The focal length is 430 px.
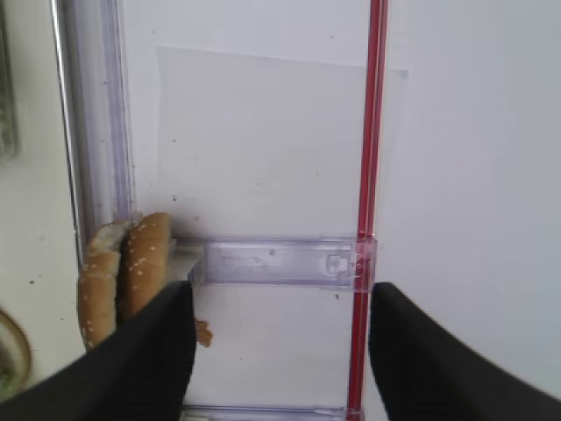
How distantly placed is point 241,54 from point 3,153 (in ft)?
0.540

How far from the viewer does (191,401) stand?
1.063 ft

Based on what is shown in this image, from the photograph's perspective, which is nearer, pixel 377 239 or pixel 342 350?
pixel 377 239

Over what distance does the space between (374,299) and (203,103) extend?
197mm

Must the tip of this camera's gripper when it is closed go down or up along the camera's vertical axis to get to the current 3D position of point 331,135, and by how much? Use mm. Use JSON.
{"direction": "up", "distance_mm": 73}

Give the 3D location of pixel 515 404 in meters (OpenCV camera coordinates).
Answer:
(0.035, 0.031, 0.065)

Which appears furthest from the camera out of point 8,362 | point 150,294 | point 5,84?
point 8,362

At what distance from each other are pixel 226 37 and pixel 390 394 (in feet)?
0.737

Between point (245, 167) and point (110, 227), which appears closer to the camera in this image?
point (110, 227)

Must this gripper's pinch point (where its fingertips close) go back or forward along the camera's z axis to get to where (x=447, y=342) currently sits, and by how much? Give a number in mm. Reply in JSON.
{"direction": "back", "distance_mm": 34}

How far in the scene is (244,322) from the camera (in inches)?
12.13

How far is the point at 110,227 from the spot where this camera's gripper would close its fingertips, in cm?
15.0

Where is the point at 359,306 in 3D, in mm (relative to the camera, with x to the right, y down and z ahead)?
(54, 77, 303)

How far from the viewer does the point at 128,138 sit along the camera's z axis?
0.917ft

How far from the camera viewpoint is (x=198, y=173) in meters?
0.284

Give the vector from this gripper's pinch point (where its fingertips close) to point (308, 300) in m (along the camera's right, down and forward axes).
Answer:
(0.018, 0.040, 0.183)

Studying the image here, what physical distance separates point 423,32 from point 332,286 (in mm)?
173

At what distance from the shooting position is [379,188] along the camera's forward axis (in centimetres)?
28.2

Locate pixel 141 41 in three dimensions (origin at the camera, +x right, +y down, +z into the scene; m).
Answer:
(-0.087, -0.096, 0.265)

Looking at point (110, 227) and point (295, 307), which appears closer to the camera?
point (110, 227)

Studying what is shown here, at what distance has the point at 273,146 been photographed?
27.8cm

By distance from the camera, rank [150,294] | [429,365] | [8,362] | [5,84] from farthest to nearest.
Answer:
[8,362] > [5,84] > [150,294] > [429,365]

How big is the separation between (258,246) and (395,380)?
201 millimetres

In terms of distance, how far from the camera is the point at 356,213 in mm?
287

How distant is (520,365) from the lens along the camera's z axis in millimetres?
309

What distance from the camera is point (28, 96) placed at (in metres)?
0.273

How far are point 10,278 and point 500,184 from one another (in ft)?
1.114
